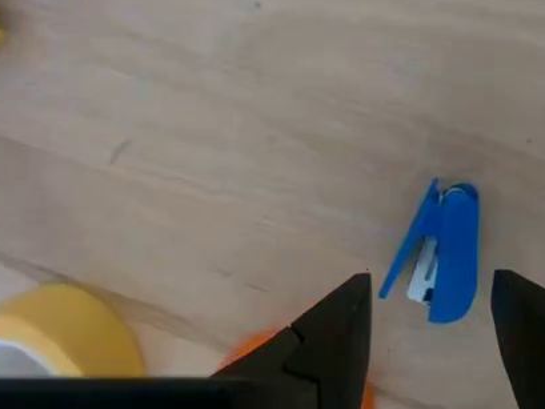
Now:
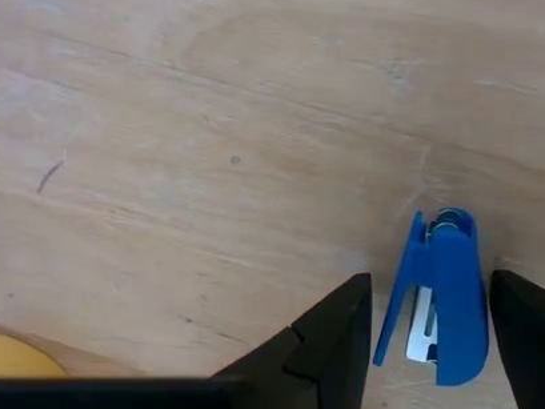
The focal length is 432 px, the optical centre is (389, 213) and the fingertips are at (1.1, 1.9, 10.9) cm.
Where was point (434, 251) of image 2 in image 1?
[444, 210]
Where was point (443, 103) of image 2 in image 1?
[443, 97]
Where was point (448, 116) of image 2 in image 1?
[447, 107]
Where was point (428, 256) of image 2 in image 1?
[439, 213]
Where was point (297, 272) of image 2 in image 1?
[320, 233]
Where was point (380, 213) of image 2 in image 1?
[388, 185]
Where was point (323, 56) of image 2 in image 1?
[349, 58]
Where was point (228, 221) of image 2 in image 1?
[263, 190]
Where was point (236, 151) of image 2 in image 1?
[275, 132]
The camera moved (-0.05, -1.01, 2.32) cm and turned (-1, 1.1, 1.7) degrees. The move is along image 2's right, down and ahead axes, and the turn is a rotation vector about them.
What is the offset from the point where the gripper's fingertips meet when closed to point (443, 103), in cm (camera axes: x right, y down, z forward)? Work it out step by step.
In image 1: (443, 97)
Lens distortion: small
Corrected for the turn = (443, 97) rotated by (1, -1.1, -1.7) degrees = (431, 88)
Parallax in y = 88 − 103 = -15 px
Pixels from centre = 88 − 213 = -125 px
Depth = (focal length × move down − pixels from centre × move ahead) ÷ parallax = (432 × (-1.01) − (-125) × 2.32) ÷ (-15) = (-436.32 − (-290)) ÷ (-15) = -146.32 ÷ (-15) = 9.8 cm
Right of the camera = (x − centre x) × depth ÷ focal length = (443 − 389) × 9.8 ÷ 432 = 1.2 cm
Down from the camera = (y − centre y) × depth ÷ focal length = (103 − 213) × 9.8 ÷ 432 = -2.5 cm
Offset = (right, down, depth) − fingertips = (1.2, -2.5, 9.8) − (1.1, 1.9, 10.9) = (0.1, -4.4, -1.1) cm
Between the fingers? no
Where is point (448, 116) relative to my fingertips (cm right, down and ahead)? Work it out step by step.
In image 1: (447, 107)
Lens distortion: small
Corrected for the turn = (447, 107) rotated by (1, -1.1, -1.7) degrees = (436, 98)
Parallax in y = 98 − 116 = -18 px
Pixels from centre = 98 − 213 = -115 px
Depth = (focal length × move down − pixels from centre × move ahead) ÷ parallax = (432 × (-1.01) − (-115) × 2.32) ÷ (-18) = (-436.32 − (-266.8)) ÷ (-18) = -169.52 ÷ (-18) = 9.4 cm
Right of the camera = (x − centre x) × depth ÷ focal length = (448 − 389) × 9.4 ÷ 432 = 1.3 cm
Down from the camera = (y − centre y) × depth ÷ focal length = (116 − 213) × 9.4 ÷ 432 = -2.1 cm
Offset = (right, down, depth) − fingertips = (1.3, -2.1, 9.4) − (1.1, 1.9, 10.9) = (0.2, -4.0, -1.5) cm
Between the fingers? no
